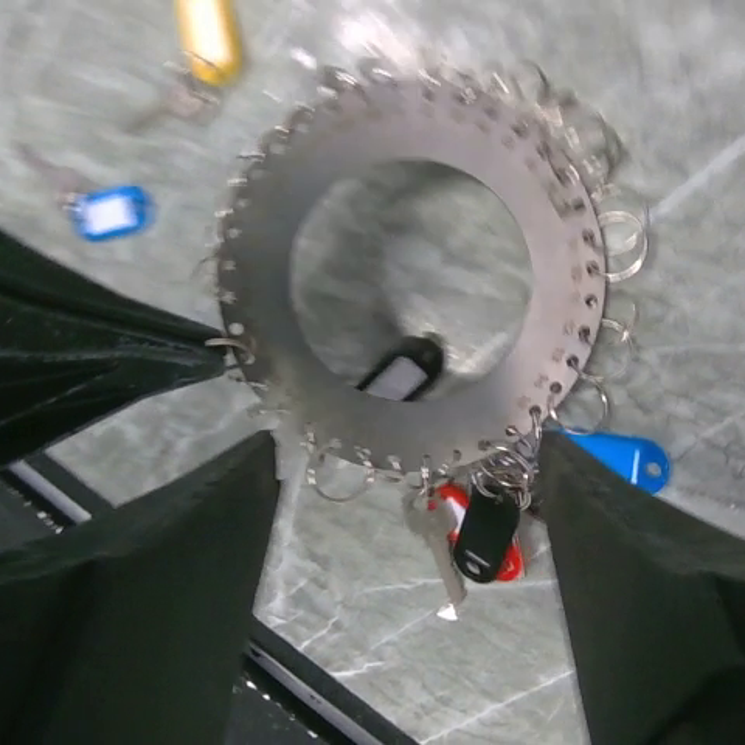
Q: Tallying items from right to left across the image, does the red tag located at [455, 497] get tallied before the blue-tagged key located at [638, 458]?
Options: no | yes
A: no
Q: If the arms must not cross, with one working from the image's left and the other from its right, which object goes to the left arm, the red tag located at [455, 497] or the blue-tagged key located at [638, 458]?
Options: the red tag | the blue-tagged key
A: the red tag
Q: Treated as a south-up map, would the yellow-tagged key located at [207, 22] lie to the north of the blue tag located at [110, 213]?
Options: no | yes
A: no
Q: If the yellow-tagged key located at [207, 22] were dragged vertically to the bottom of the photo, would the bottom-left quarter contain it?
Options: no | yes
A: yes
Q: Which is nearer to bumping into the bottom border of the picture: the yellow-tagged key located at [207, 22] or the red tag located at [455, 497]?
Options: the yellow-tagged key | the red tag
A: the red tag
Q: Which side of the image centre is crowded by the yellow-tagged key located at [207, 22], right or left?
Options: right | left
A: left
